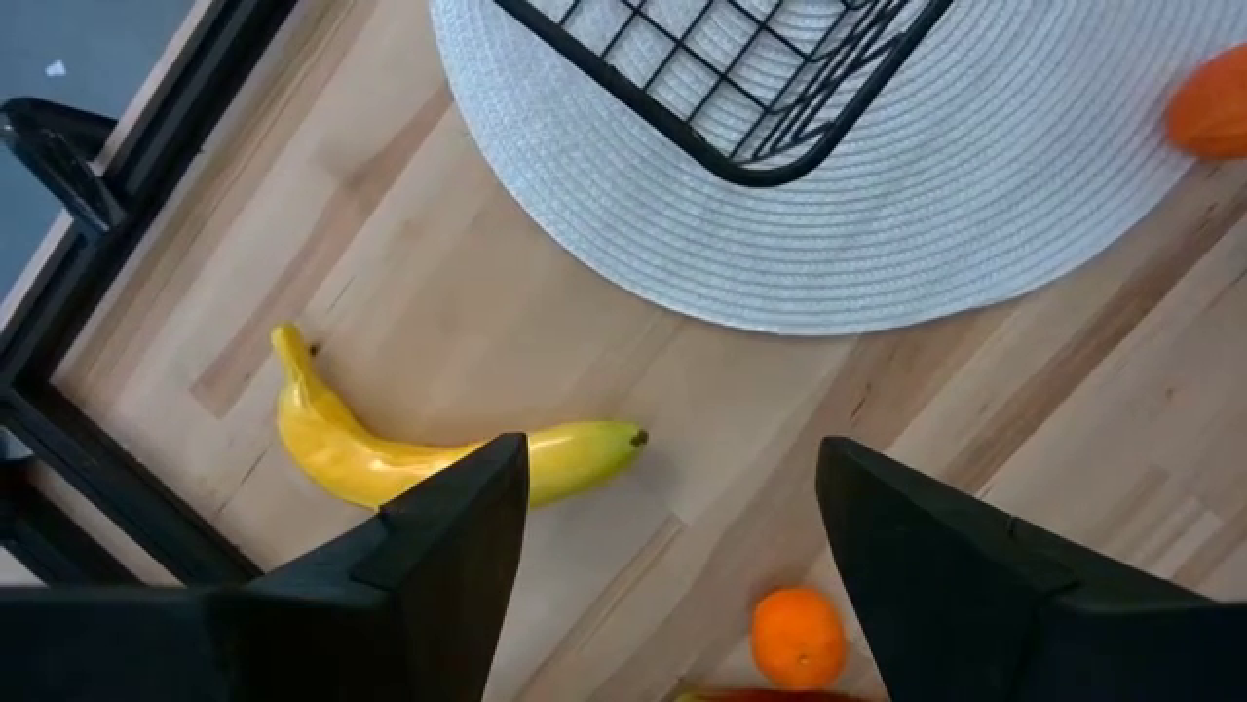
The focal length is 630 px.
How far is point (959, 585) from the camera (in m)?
0.069
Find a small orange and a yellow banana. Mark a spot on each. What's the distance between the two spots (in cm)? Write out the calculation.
Small orange: pixel (799, 644), depth ~ 28.2 cm
Yellow banana: pixel (365, 467), depth ~ 29.6 cm
Offset in the image plane ~ 21.5 cm
Depth offset = 29.6 - 28.2 = 1.4 cm
Total distance = sqrt(offset in the image plane**2 + depth offset**2) = sqrt(21.5**2 + 1.4**2) = 21.5 cm
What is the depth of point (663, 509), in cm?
31.2
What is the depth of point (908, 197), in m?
0.285
